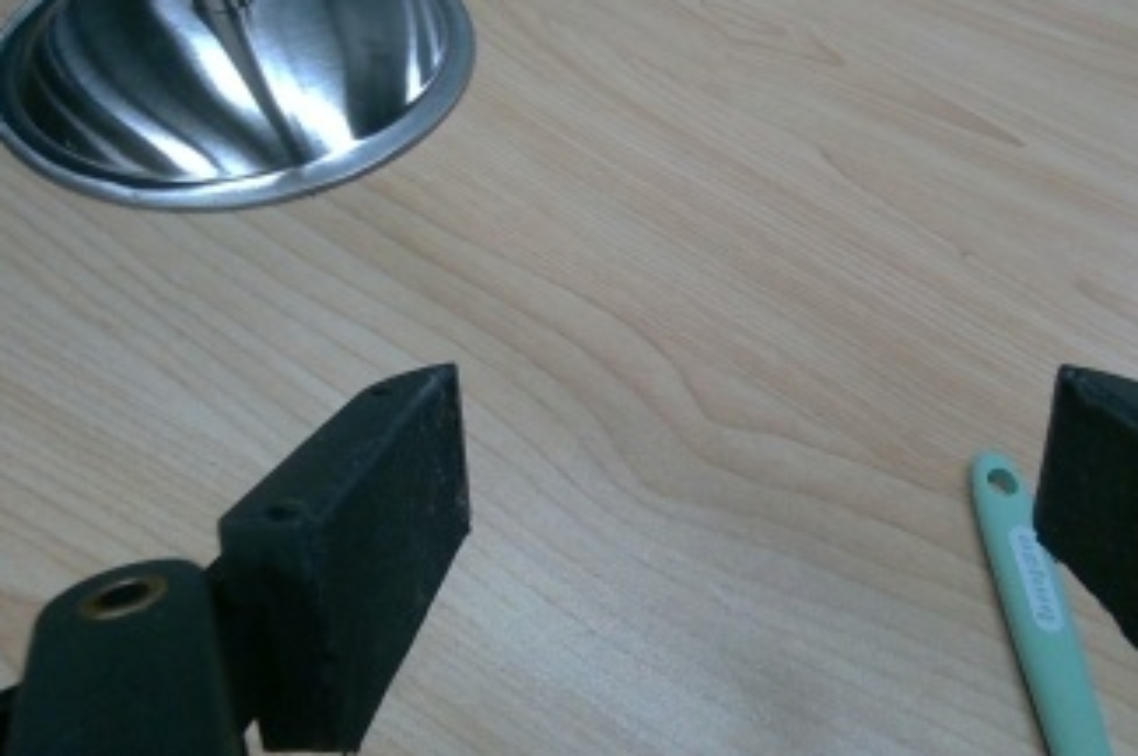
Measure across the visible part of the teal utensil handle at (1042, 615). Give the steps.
Real size ≈ 1.3 cm
Opposite edges: (1011, 625), (1065, 608)
Size in the image = √((1065 - 1011)² + (625 - 608)²) = 57 px
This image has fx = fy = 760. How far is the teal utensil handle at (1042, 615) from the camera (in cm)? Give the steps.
Depth = focal length × real size / size in the image = 760 × 1.3 / 57 = 17.3 cm
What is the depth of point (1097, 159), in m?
0.269
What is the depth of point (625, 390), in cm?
19.7
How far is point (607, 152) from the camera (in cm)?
24.5
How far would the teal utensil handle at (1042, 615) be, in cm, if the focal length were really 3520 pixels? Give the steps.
Depth = focal length × real size / size in the image = 3520 × 1.3 / 57 = 80.3 cm
